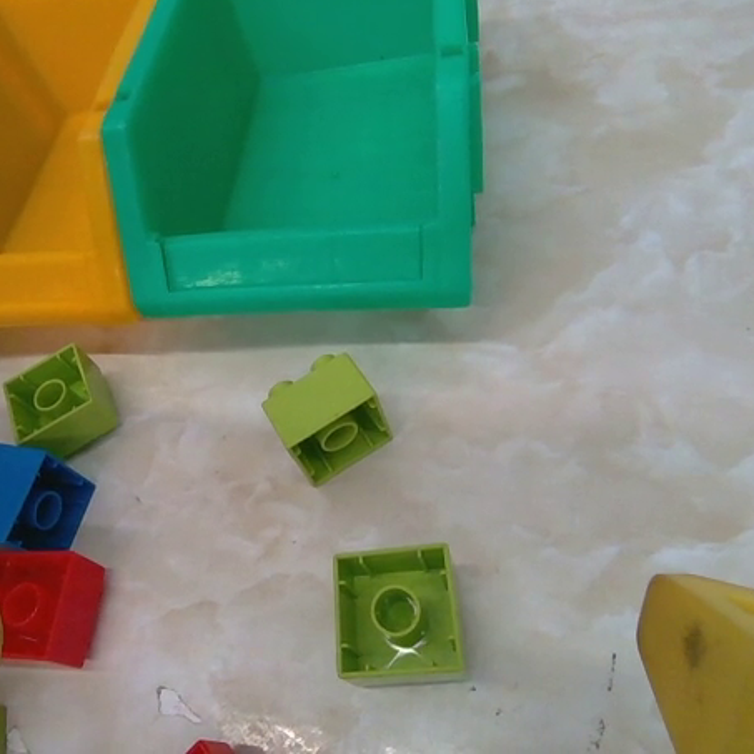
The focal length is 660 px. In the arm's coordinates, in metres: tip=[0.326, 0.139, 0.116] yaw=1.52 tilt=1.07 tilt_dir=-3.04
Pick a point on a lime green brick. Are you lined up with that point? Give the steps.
Lime green brick: at (396, 613)
Going straight down, the gripper lands at: (425, 701)
Error right in the image: about -0.004 m
Error up in the image: about 0.021 m
Image right, in the arm's axes = (cos(yaw), sin(yaw)) = (cos(1.52), sin(1.52)) = (0.051, 0.999)
Image up, in the arm's axes = (-sin(yaw), cos(yaw)) = (-0.999, 0.051)
Move = error right * image right + error up * image up = -0.004 * (0.051, 0.999) + 0.021 * (-0.999, 0.051) = (-0.021, -0.003) m
Goal = tip + move = (0.326, 0.139) + (-0.021, -0.003) = (0.305, 0.136) m
Length of the move = sqrt((-0.021)^2 + (-0.003)^2) = 0.021 m
Lined up (within 0.02 m)? 0.021 >= 0.02, so no
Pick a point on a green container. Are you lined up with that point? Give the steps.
Green container: at (298, 137)
Going straight down, the gripper lands at: (425, 701)
Error right in the image: about -0.034 m
Error up in the image: about 0.241 m
Image right, in the arm's axes = (cos(yaw), sin(yaw)) = (cos(1.52), sin(1.52)) = (0.051, 0.999)
Image up, in the arm's axes = (-sin(yaw), cos(yaw)) = (-0.999, 0.051)
Move = error right * image right + error up * image up = -0.034 * (0.051, 0.999) + 0.241 * (-0.999, 0.051) = (-0.242, -0.022) m
Goal = tip + move = (0.326, 0.139) + (-0.242, -0.022) = (0.084, 0.117) m
Length of the move = sqrt((-0.242)^2 + (-0.022)^2) = 0.243 m
Lined up (within 0.02 m)? 0.243 >= 0.02, so no
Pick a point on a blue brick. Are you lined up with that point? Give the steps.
Blue brick: at (5, 495)
Going straight down, the gripper lands at: (425, 701)
Error right in the image: about -0.126 m
Error up in the image: about 0.062 m
Image right, in the arm's axes = (cos(yaw), sin(yaw)) = (cos(1.52), sin(1.52)) = (0.051, 0.999)
Image up, in the arm's axes = (-sin(yaw), cos(yaw)) = (-0.999, 0.051)
Move = error right * image right + error up * image up = -0.126 * (0.051, 0.999) + 0.062 * (-0.999, 0.051) = (-0.068, -0.123) m
Goal = tip + move = (0.326, 0.139) + (-0.068, -0.123) = (0.258, 0.016) m
Length of the move = sqrt((-0.068)^2 + (-0.123)^2) = 0.141 m
Lined up (within 0.02 m)? 0.141 >= 0.02, so no
